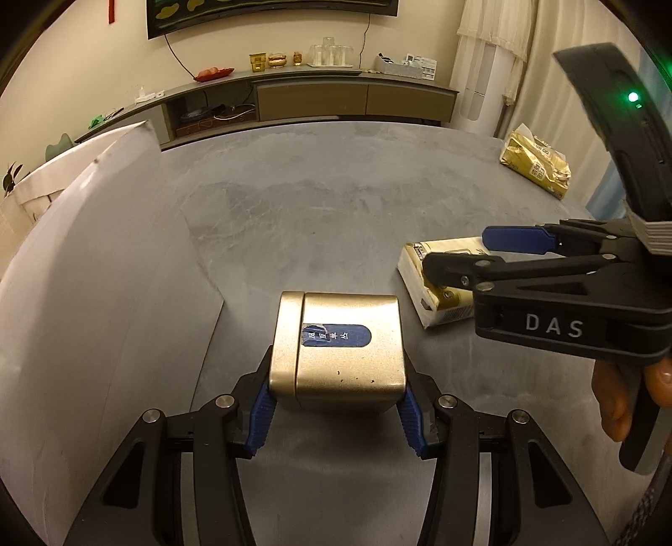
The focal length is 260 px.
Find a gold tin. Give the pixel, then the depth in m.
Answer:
(340, 336), 0.091 m

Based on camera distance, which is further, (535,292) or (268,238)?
(268,238)

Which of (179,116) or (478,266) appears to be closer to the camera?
(478,266)

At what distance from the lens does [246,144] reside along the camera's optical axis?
30.6cm

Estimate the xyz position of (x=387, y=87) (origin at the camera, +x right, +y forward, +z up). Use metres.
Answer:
(0.273, 1.070, 1.059)

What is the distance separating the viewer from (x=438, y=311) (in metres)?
0.136

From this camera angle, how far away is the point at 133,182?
0.063 m

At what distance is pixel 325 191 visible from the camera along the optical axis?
0.237m

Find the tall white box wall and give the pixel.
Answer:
(84, 252)

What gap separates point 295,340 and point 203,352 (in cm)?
7.9

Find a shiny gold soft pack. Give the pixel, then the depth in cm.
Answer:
[537,164], 28.7 cm

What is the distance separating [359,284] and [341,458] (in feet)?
0.358

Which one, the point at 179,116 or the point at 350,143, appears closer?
the point at 350,143

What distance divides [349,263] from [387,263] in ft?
0.093

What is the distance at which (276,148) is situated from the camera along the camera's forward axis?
0.296 metres

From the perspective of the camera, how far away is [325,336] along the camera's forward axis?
0.091m

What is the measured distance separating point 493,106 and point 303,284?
1.829 meters

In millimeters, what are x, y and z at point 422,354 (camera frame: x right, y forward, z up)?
(52, 145, -42)

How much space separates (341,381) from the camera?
80mm

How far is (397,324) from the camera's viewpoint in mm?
94
